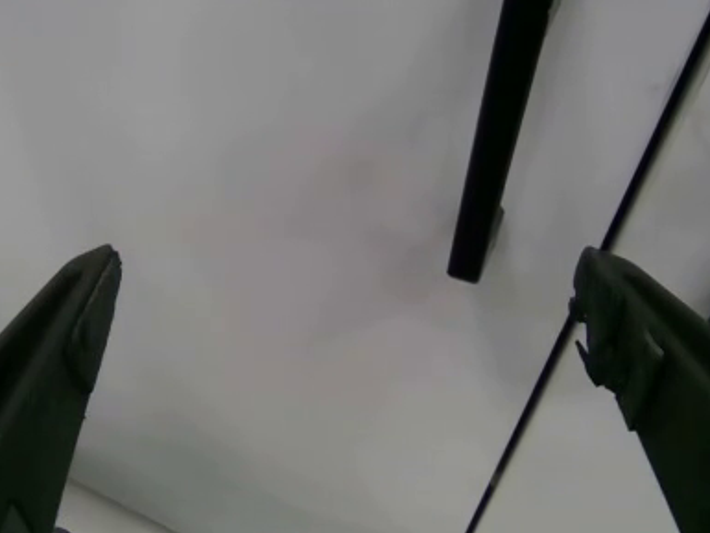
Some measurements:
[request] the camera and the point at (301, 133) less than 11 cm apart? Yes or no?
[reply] No.
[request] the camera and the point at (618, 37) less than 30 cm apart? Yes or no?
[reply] Yes.
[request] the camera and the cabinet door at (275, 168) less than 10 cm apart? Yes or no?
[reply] No.
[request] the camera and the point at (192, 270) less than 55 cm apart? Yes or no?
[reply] Yes.
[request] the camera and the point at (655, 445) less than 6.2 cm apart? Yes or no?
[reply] No.
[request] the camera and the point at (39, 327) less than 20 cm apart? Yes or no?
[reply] Yes.
